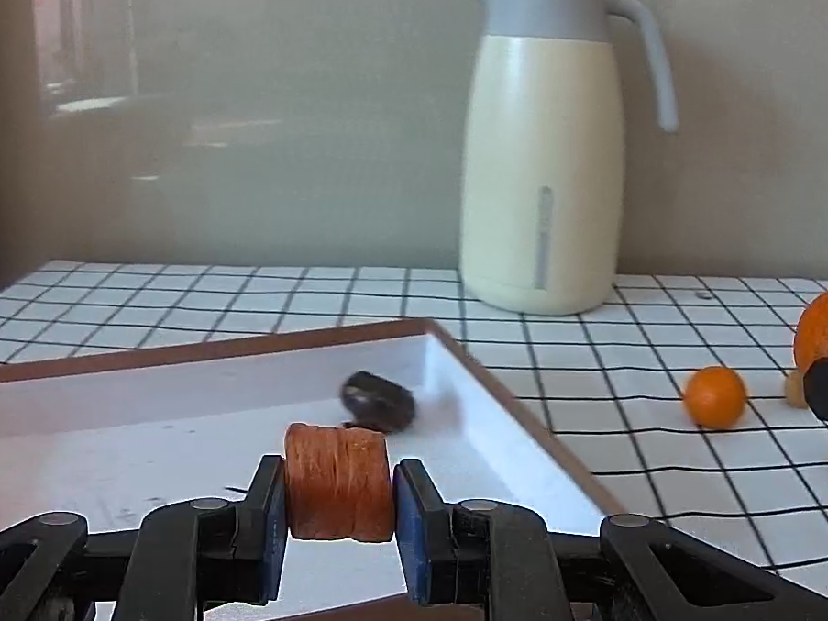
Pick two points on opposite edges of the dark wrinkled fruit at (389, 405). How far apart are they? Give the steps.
Real size ≈ 4.3 cm
Edge pixels: (340, 396), (416, 410)
Size in pixels = √((416 − 340)² + (410 − 396)²) = 77 px
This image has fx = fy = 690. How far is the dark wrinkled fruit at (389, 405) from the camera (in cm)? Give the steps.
Depth = focal length × real size / size in pixels = 690 × 4.3 / 77 = 38.5 cm
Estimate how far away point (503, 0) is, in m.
0.481
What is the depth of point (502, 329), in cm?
52.1
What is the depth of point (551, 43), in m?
0.470
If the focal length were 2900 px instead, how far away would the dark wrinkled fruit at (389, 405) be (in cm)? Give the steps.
Depth = focal length × real size / size in pixels = 2900 × 4.3 / 77 = 161.9 cm
